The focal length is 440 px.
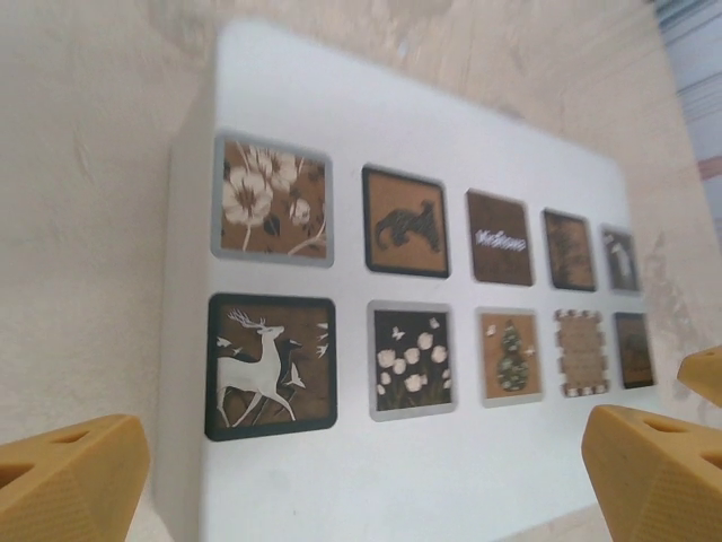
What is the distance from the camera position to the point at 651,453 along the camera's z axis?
0.240 feet

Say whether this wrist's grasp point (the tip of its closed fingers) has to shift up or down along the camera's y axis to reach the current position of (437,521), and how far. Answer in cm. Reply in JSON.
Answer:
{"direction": "down", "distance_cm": 5.0}

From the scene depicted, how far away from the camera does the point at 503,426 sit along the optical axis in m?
0.170

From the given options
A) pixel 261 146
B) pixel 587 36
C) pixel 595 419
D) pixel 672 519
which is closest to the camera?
pixel 672 519

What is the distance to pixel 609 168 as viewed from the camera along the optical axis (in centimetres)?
25.7

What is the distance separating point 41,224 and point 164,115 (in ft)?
0.240

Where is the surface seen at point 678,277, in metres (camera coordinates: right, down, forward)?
(0.352, 0.010, 0.475)

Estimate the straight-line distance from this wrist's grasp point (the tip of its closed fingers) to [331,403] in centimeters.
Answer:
4.1

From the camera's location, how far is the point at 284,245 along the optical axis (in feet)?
0.440

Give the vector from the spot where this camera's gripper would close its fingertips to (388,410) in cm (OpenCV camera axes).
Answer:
(1.0, 1.2, 5.0)

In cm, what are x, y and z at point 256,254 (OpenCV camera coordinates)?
(-2.9, -0.4, 12.9)

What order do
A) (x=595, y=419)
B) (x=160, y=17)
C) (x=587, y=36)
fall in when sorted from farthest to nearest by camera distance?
1. (x=587, y=36)
2. (x=160, y=17)
3. (x=595, y=419)

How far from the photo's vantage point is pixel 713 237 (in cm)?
55.1

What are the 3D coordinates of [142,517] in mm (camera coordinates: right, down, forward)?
(-85, 99, 173)

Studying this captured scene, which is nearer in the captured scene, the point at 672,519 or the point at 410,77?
the point at 672,519

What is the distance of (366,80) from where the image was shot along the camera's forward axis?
16.5 cm

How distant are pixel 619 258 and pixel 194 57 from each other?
0.251 metres

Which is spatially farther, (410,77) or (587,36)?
(587,36)

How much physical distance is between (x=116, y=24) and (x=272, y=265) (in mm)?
160

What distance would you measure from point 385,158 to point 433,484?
0.115 m

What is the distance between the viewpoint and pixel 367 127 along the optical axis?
16.1 cm

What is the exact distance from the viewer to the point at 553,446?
0.603ft

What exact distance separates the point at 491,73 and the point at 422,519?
33.3 cm

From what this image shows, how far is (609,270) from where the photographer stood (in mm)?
234

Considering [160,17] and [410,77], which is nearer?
[160,17]

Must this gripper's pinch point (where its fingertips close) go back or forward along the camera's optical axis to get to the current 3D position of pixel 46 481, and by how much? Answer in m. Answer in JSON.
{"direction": "back", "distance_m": 0.027}

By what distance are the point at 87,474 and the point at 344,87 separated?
138 millimetres
